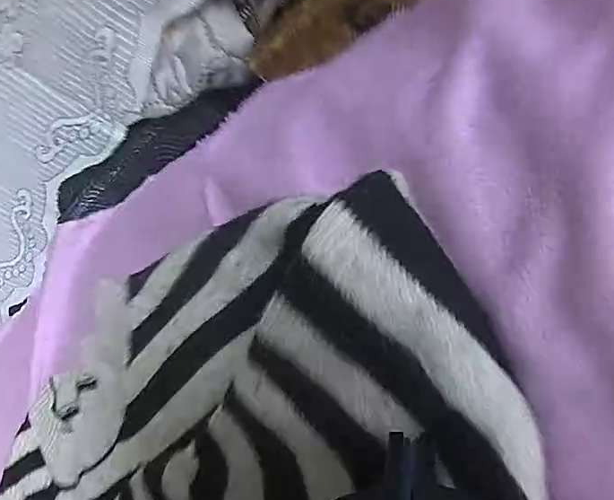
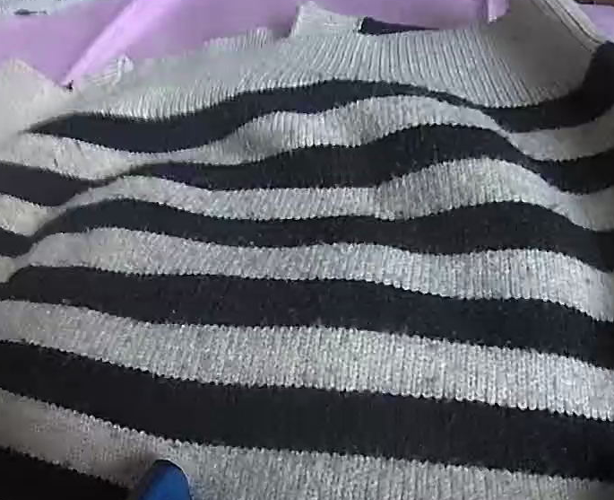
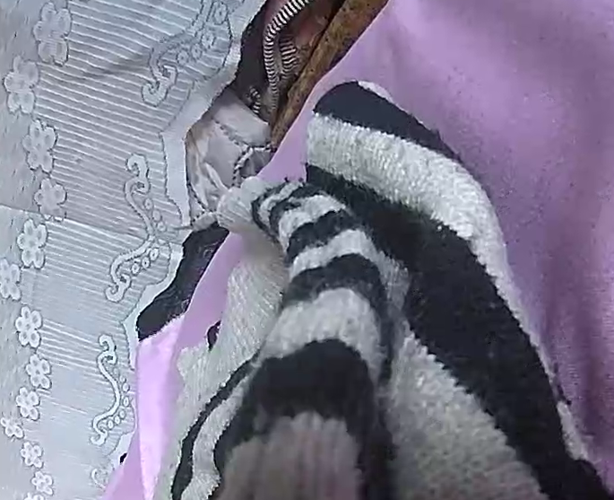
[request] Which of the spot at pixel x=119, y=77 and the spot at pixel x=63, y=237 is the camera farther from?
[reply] the spot at pixel x=63, y=237
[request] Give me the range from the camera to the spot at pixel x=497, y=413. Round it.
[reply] 3 inches
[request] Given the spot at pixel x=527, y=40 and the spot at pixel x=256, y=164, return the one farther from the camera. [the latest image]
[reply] the spot at pixel x=256, y=164
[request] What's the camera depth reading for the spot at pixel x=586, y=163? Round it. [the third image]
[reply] 3 inches
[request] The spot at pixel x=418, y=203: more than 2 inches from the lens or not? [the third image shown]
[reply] yes
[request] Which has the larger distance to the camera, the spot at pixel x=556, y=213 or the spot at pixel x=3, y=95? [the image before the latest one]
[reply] the spot at pixel x=3, y=95
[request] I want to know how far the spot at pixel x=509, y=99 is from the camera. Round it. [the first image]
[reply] 5 inches
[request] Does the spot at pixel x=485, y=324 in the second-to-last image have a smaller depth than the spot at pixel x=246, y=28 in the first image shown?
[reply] yes
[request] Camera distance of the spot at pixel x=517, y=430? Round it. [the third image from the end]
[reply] 4 inches
